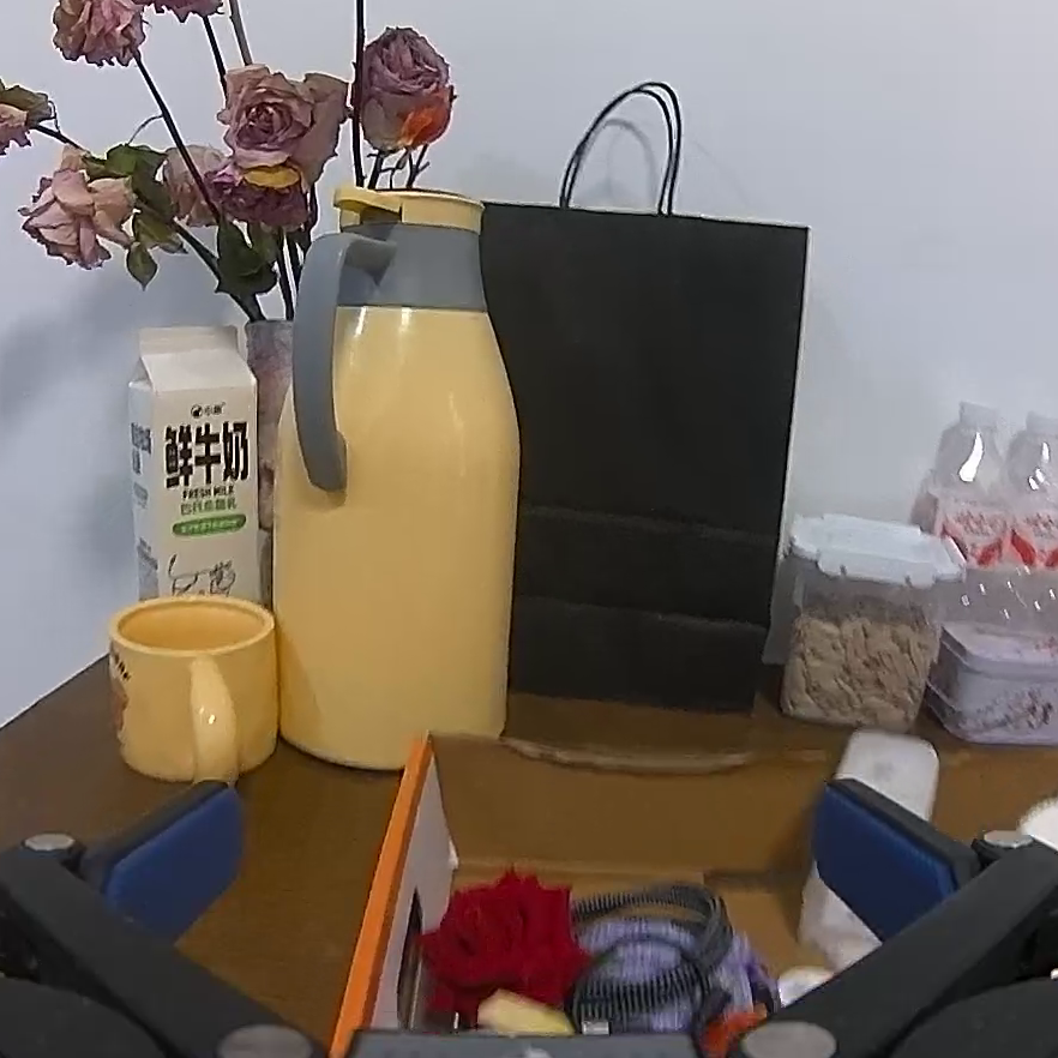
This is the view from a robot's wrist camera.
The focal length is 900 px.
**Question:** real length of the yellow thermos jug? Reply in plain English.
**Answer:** Maybe 31.0 centimetres.

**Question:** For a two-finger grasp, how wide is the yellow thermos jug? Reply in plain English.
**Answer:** My estimate is 13.2 centimetres.

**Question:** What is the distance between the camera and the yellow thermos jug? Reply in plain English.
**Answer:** Maybe 45.1 centimetres.

